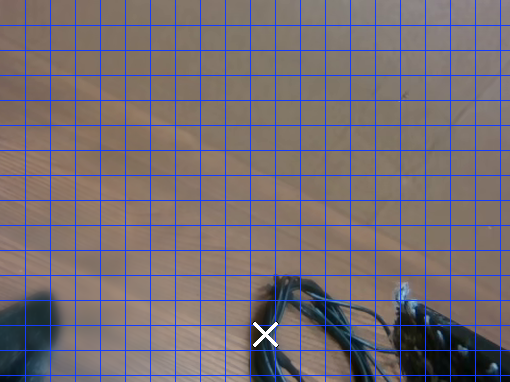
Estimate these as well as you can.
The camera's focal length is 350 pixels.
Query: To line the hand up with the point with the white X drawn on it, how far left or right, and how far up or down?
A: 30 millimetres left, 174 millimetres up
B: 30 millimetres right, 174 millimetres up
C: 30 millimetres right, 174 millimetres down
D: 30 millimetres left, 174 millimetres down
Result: C
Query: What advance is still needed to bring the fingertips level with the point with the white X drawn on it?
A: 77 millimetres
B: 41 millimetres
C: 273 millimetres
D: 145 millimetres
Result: D
